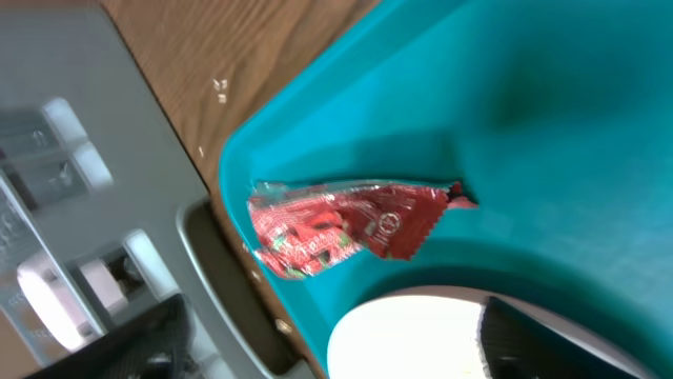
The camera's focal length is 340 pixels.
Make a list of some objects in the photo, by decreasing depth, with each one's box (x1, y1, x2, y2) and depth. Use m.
- white plate: [327, 286, 649, 379]; 0.178 m
- red candy wrapper: [248, 181, 476, 279]; 0.173 m
- blue tray: [220, 0, 673, 377]; 0.122 m

